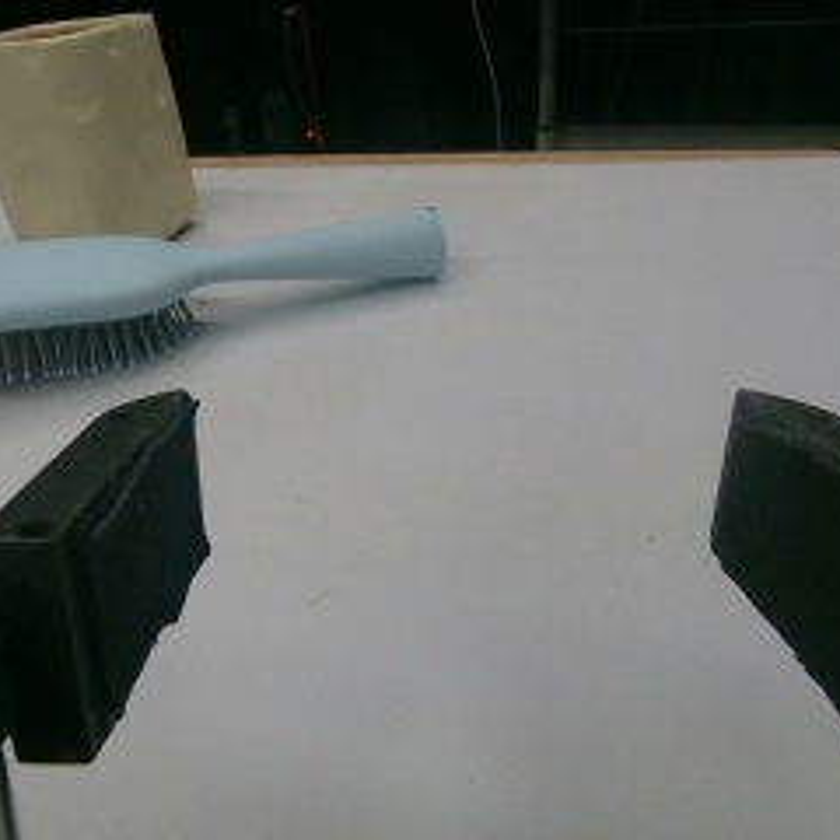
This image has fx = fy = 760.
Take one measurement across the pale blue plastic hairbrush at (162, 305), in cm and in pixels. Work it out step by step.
Physical size ≈ 4.4 cm
Edge pixels: (154, 239), (168, 350)
Apparent size = sqrt((168 - 154)^2 + (350 - 239)^2) = 112 px
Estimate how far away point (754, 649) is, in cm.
16.5
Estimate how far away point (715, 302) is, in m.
0.291
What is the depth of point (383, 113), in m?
1.741
